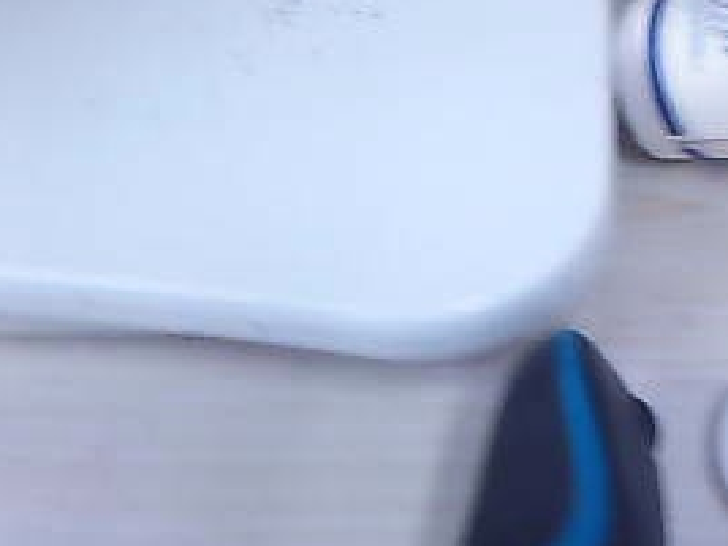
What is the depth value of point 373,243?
31.4cm

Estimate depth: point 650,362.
34.8cm

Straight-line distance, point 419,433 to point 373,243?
6.1cm

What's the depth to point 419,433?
34.4cm

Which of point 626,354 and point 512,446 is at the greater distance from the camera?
point 626,354

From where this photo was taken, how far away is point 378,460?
34.1cm

